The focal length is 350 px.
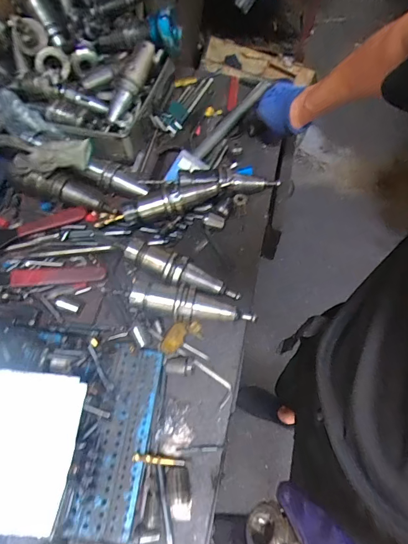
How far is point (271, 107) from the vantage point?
2.184 ft

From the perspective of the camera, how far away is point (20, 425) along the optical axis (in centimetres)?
38.2

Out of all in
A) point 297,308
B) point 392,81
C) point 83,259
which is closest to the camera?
point 392,81

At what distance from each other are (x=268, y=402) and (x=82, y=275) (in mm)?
901

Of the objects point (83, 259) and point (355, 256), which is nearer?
point (83, 259)

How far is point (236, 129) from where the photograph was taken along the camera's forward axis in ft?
2.412

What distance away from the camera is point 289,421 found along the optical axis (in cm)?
112.5

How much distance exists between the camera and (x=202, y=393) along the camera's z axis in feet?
1.678

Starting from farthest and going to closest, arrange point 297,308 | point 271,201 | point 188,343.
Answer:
point 297,308, point 271,201, point 188,343

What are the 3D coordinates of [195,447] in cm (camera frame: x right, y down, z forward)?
(-1.1, 23.9, 48.0)

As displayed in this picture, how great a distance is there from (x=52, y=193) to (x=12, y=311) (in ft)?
0.715

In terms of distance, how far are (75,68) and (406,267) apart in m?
0.703

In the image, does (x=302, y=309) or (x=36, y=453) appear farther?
(x=302, y=309)

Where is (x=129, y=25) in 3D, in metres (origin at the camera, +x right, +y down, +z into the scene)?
(-0.150, -0.500, 0.713)

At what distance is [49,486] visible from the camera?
359mm

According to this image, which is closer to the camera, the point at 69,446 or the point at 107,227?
the point at 69,446

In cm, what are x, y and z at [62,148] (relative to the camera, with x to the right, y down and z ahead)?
(-24.6, -21.5, 61.2)

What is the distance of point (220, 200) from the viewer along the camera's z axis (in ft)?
2.125

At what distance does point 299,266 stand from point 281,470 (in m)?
0.753

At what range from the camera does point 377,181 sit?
1.688 meters

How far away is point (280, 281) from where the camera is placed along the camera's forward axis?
1424 mm

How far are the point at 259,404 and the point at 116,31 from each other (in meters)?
1.140

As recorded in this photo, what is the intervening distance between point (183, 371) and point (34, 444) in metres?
0.205
